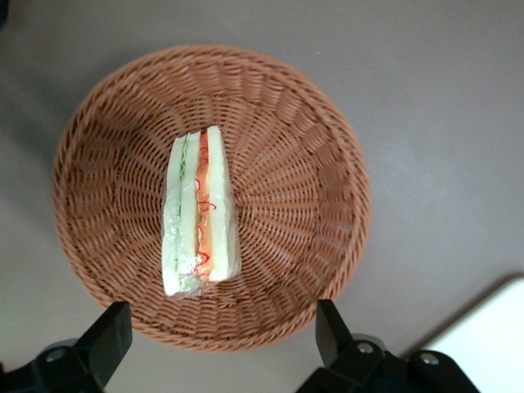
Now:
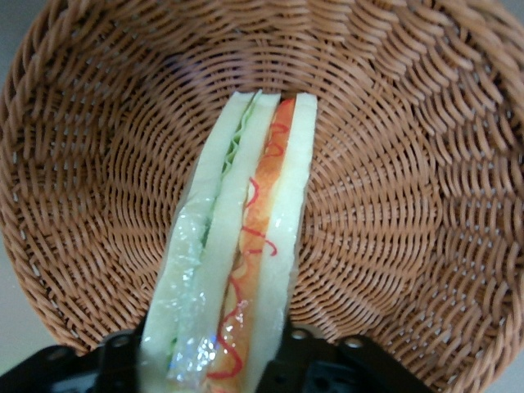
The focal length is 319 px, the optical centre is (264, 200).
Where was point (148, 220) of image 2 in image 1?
[152, 231]
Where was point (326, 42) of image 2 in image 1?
[215, 95]
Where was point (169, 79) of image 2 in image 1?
[137, 144]
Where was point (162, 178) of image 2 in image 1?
[152, 202]
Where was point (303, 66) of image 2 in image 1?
[208, 112]
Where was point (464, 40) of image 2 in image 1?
[272, 78]
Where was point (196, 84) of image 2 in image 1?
[154, 141]
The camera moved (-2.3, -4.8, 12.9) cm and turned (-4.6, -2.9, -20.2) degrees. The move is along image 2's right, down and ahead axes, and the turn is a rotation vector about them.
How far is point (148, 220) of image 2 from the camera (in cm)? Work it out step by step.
In image 1: (152, 231)
Lens distortion: small
Corrected for the turn = (152, 231) rotated by (4.6, 2.9, 20.2) degrees = (170, 168)
Shift in y = 168 − 220 = -52 px
Pixels from centre = 168 − 200 = -32 px
Depth = (focal length × move down − pixels from centre × move ahead) ÷ shift = (319 × (-4.8) − (-32) × 12.9) ÷ (-52) = (-1531.2 − (-412.8)) ÷ (-52) = -1118.4 ÷ (-52) = 21.5 cm
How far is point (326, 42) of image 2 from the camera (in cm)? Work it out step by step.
In image 1: (215, 95)
Lens distortion: small
Corrected for the turn = (215, 95) rotated by (4.6, 2.9, 20.2) degrees = (275, 59)
Shift in x = 275 − 326 = -51 px
Pixels from centre = 275 − 264 = 11 px
Depth = (focal length × move right − pixels from centre × move ahead) ÷ shift = (319 × (-2.3) − 11 × 12.9) ÷ (-51) = (-733.7 − 141.9) ÷ (-51) = -875.6 ÷ (-51) = 17.2 cm
